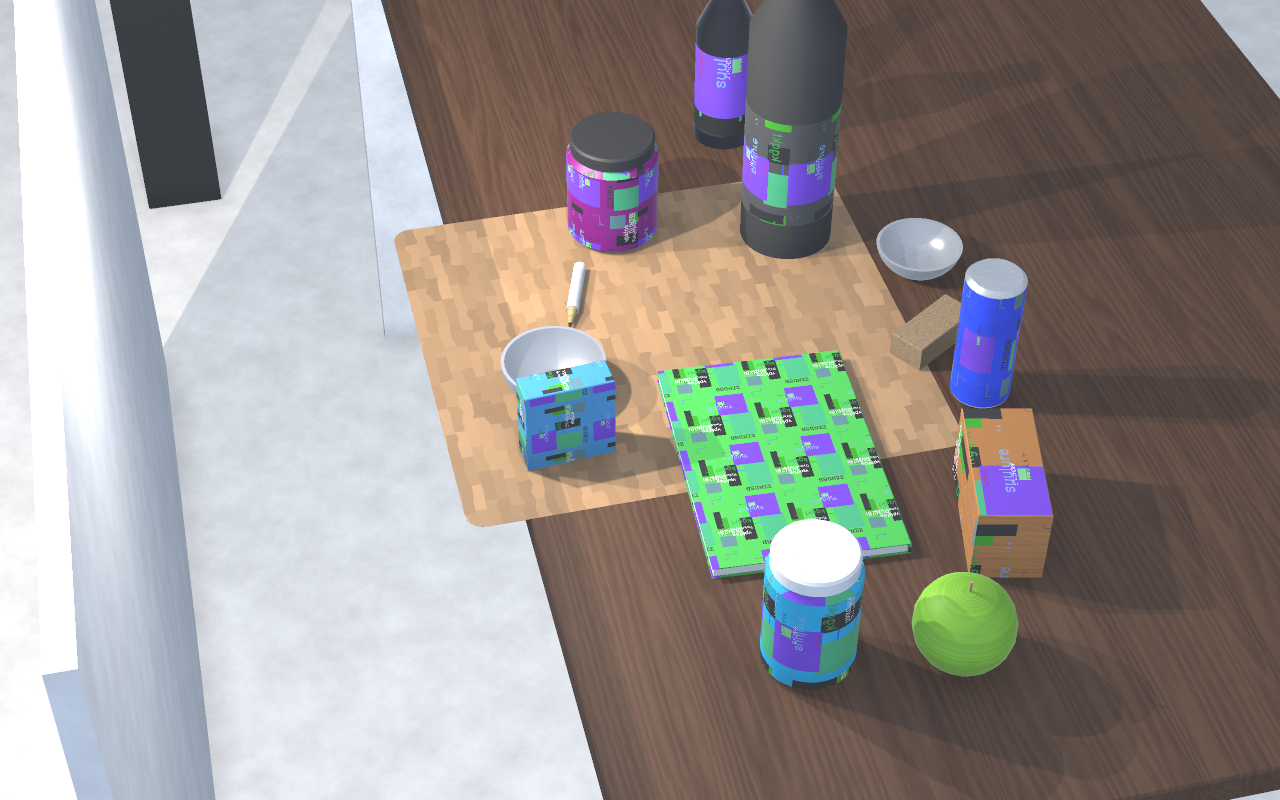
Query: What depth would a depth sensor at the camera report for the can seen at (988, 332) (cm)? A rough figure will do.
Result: Estimated at 181 cm.
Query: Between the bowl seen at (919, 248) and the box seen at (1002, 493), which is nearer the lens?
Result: Going with the box.
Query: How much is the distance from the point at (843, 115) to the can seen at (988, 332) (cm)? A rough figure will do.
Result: Somewhere around 47 cm.
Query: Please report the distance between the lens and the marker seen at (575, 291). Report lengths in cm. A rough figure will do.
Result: That's 198 cm.
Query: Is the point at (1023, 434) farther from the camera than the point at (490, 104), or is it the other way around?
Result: That would be the point at (490, 104).
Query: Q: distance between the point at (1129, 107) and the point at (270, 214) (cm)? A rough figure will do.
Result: approx 157 cm
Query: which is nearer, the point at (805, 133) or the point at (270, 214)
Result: It looks like the point at (805, 133) is nearer.
